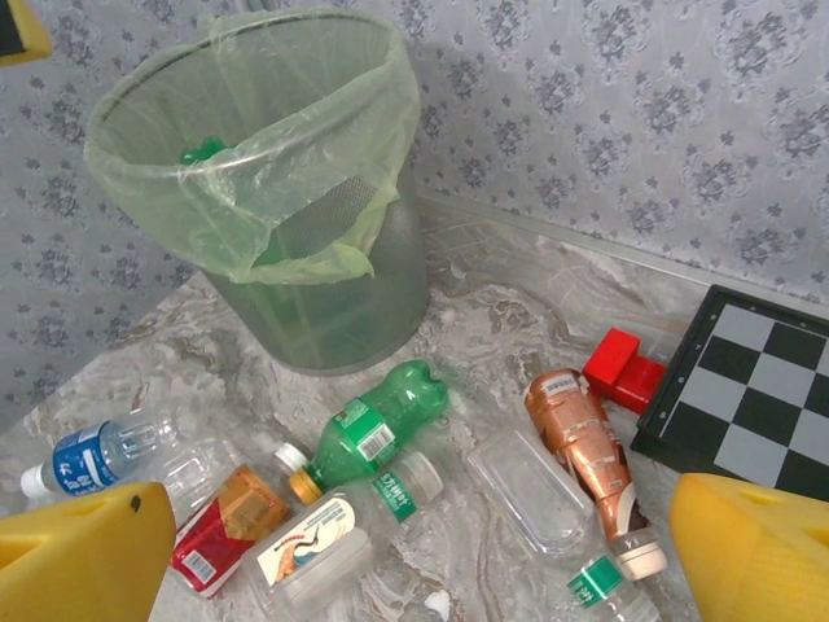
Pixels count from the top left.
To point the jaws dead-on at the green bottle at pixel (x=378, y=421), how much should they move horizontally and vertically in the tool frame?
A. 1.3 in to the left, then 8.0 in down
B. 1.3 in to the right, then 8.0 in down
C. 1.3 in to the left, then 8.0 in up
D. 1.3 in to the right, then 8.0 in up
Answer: A.
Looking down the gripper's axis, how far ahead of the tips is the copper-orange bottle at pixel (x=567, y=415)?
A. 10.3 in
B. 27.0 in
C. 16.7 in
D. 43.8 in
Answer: A.
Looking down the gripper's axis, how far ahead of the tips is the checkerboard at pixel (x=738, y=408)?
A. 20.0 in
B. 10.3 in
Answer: B.
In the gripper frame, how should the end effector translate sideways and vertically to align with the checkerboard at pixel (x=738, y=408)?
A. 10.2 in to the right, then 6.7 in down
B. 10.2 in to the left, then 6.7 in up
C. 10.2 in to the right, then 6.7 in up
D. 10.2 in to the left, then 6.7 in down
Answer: A.
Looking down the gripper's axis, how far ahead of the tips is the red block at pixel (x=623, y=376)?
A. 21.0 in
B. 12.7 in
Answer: B.
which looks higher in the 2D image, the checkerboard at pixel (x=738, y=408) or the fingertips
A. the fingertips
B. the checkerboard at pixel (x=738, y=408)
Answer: B.
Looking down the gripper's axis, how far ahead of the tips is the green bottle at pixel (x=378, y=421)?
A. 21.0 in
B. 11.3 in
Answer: B.
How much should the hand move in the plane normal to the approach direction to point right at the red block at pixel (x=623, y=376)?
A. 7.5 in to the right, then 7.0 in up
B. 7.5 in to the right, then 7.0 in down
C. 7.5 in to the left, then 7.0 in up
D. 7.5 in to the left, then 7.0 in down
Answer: B.
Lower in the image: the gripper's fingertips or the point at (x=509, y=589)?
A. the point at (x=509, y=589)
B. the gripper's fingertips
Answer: A.
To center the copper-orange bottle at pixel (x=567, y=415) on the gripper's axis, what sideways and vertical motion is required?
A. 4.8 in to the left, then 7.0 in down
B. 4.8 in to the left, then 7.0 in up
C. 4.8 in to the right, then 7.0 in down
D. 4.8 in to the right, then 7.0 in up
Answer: C.
